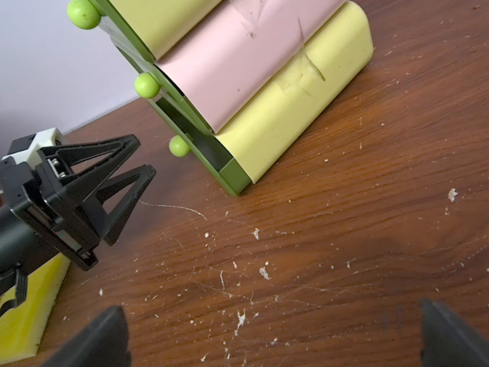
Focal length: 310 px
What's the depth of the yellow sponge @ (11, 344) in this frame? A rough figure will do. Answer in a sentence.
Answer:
The range from the camera to the yellow sponge @ (11, 344) is 318 millimetres.
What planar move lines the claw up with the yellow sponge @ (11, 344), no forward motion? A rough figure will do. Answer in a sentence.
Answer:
In the plane at right angles to the fingers, the tool must move to align with the yellow sponge @ (11, 344) by 262 millimetres to the left and 227 millimetres down.
